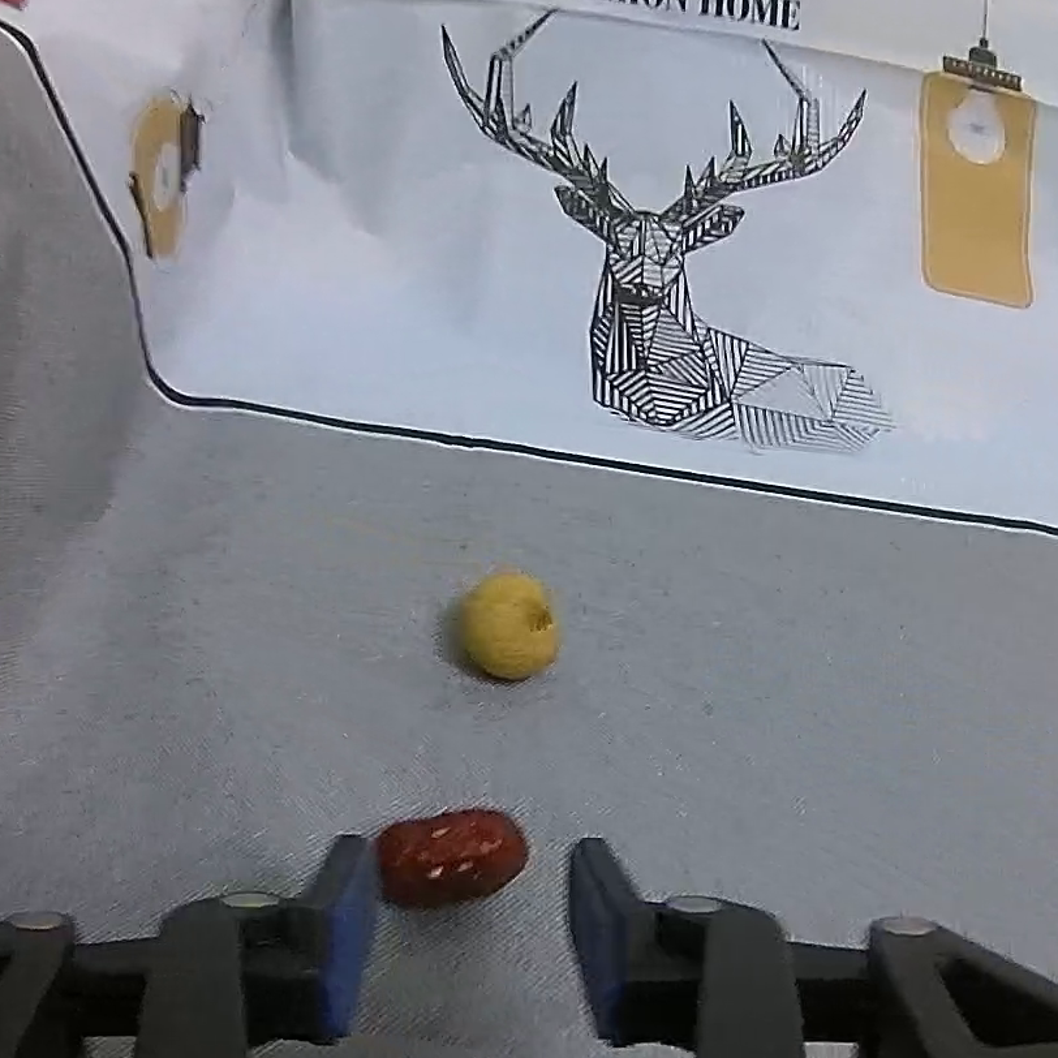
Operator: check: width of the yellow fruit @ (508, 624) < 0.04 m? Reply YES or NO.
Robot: YES
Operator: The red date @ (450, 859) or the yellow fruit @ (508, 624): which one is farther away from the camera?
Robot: the yellow fruit
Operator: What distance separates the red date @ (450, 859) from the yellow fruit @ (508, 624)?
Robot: 0.070 m
